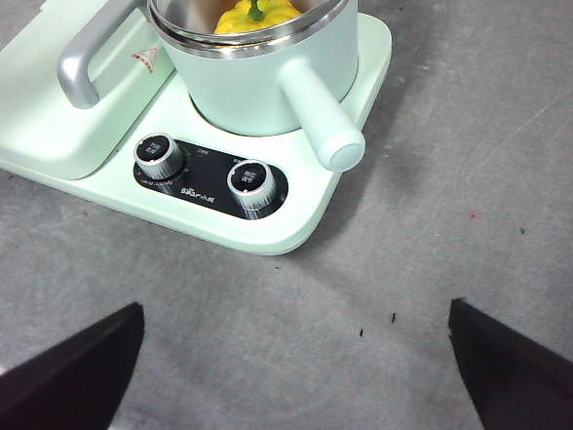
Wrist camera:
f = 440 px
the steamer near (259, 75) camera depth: 30.4 centimetres
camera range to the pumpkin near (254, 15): 35.6 centimetres
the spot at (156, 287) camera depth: 37.0 centimetres
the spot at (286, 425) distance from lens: 30.0 centimetres
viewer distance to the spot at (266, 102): 32.7 centimetres
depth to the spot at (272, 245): 31.4 centimetres
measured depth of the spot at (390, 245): 35.5 centimetres
